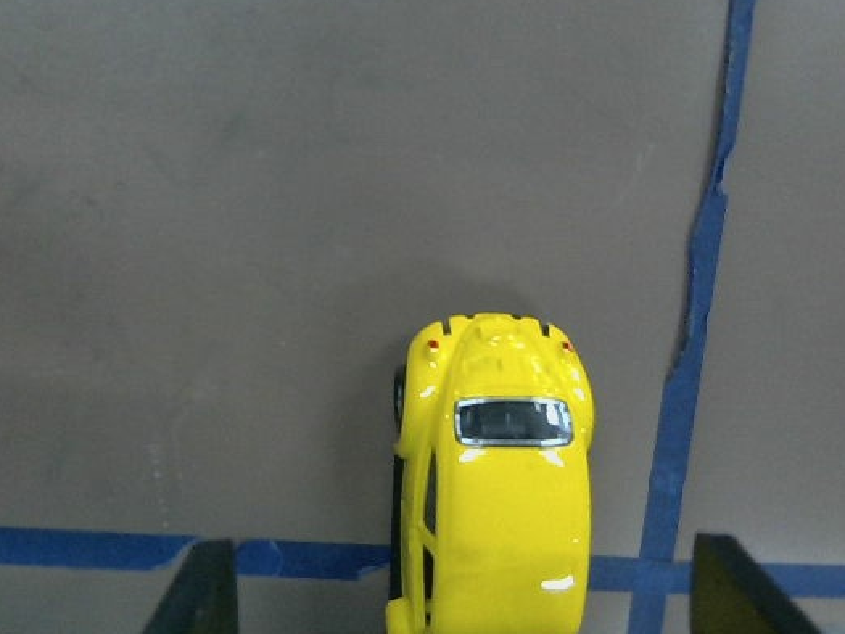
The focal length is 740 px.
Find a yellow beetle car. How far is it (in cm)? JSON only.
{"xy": [491, 390], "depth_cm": 16.6}
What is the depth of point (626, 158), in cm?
19.3
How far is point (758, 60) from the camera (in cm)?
19.4
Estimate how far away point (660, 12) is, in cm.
19.0
